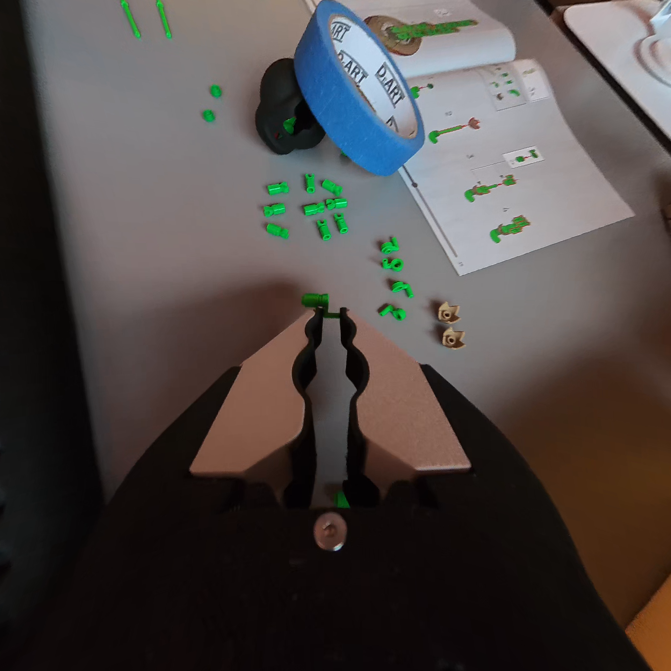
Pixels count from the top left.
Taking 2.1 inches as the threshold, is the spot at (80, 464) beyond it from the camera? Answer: Yes.
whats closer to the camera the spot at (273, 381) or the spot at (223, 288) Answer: spot at (273, 381)
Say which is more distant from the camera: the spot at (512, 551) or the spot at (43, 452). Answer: spot at (43, 452)
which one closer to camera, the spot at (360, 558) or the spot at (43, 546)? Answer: spot at (360, 558)
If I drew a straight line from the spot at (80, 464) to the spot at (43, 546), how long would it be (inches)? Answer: 1.2
